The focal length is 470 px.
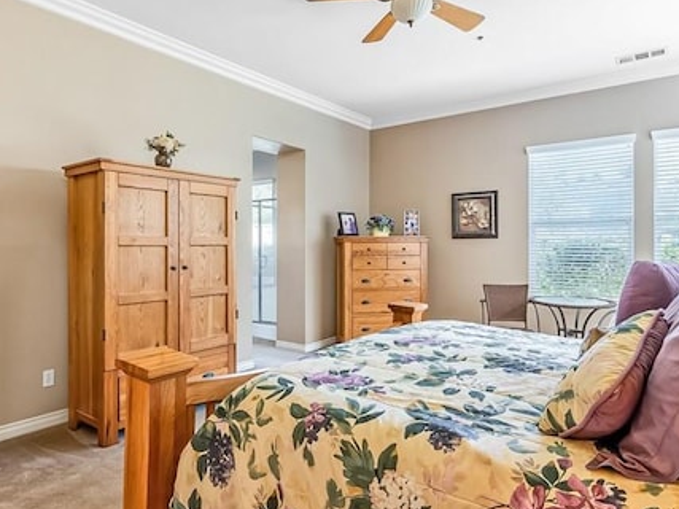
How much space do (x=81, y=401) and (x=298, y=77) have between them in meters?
3.28

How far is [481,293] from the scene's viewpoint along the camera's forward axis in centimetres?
528

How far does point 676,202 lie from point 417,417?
4.15m

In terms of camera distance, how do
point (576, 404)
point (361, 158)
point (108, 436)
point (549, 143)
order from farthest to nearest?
point (361, 158) → point (549, 143) → point (108, 436) → point (576, 404)

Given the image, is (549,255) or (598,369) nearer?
(598,369)

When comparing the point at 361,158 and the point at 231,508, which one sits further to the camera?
the point at 361,158

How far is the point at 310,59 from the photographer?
4021 mm

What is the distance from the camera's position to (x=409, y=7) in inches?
97.7

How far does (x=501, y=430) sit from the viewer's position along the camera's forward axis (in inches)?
48.8

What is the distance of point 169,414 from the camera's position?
4.88 ft

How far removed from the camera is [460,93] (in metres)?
4.94

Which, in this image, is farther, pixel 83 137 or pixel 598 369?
pixel 83 137

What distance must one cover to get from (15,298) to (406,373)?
257 centimetres

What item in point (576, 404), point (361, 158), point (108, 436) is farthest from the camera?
point (361, 158)

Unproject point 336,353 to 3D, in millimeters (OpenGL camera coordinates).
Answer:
(-16, -430, -2035)

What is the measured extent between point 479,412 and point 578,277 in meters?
3.89

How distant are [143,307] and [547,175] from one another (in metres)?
4.06

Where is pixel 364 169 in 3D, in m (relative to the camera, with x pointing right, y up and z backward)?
(0.32, 1.11, -6.05)

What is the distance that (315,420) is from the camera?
1.33 metres

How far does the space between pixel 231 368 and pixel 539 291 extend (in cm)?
326

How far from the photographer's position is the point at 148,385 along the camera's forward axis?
143cm

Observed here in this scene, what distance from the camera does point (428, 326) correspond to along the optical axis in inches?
102

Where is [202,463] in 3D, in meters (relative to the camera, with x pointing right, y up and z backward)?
(-0.42, -0.64, -1.44)
